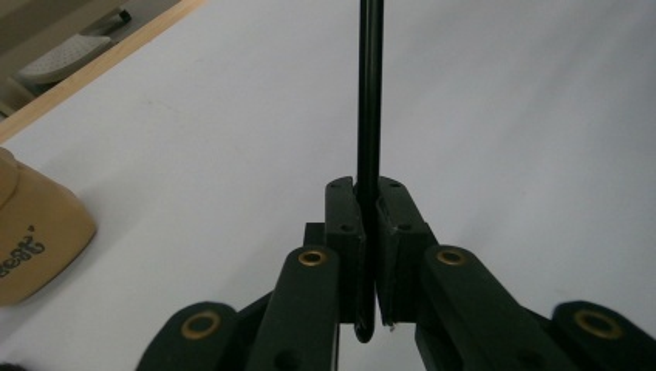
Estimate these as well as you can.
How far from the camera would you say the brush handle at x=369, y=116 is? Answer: 8.5 cm.
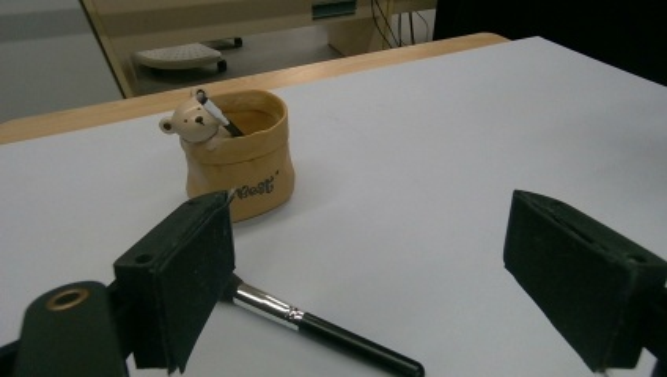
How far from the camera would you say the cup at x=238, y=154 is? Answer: 22.2 cm.
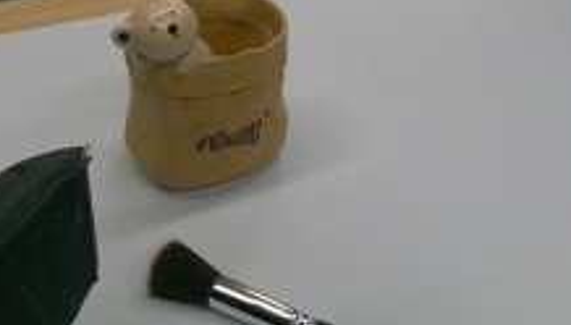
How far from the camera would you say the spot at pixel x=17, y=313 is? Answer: 7.3 cm.
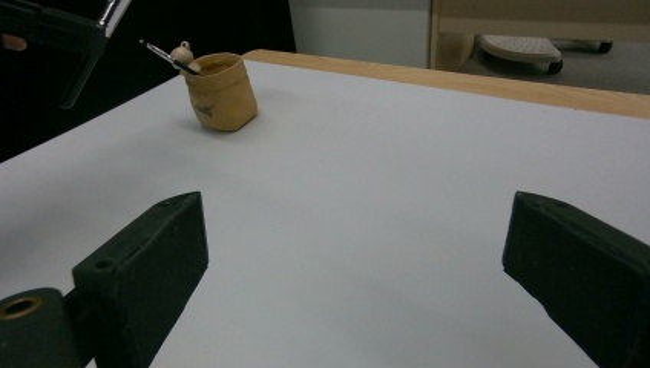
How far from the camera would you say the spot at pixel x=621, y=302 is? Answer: 6.2 cm.
